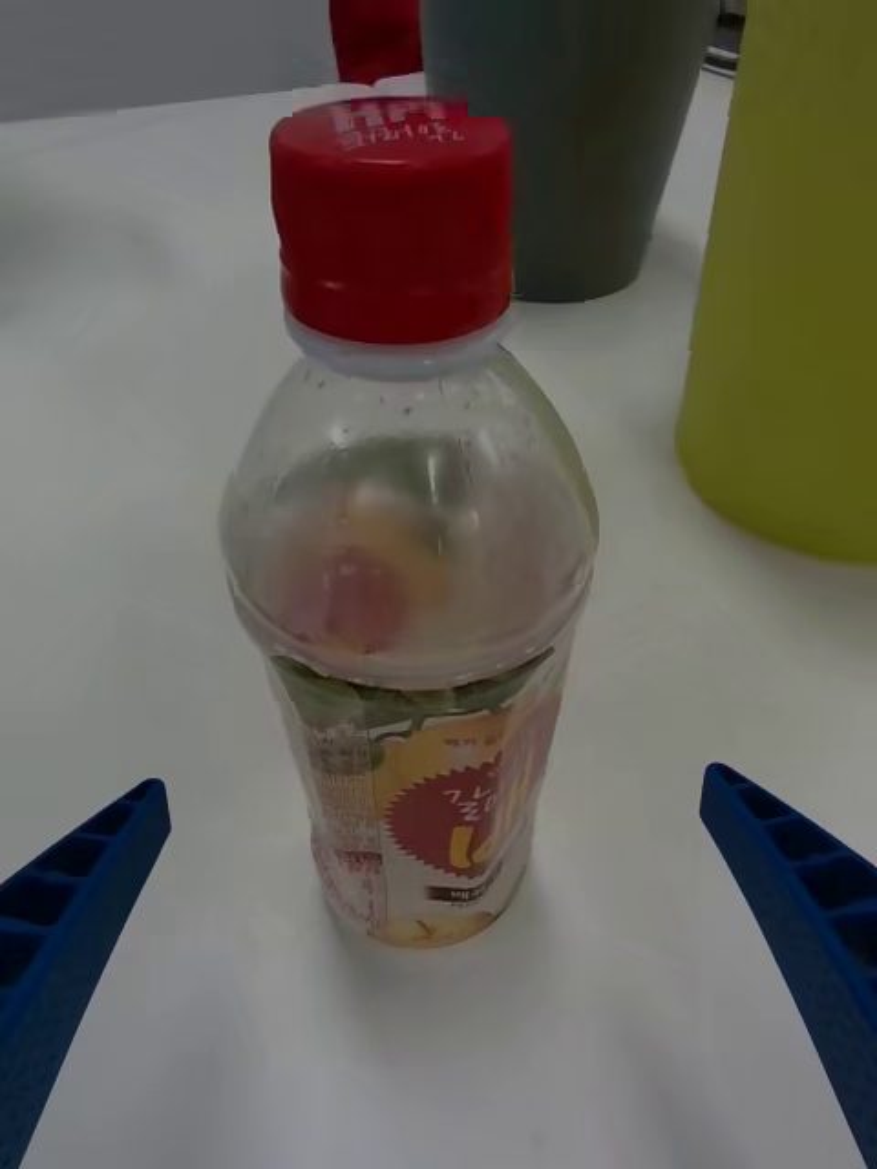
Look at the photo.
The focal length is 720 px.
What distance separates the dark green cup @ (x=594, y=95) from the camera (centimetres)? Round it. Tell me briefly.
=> 41 cm, roughly.
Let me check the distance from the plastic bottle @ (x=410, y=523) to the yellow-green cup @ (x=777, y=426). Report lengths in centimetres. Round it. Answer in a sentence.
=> It comes to 25 cm.
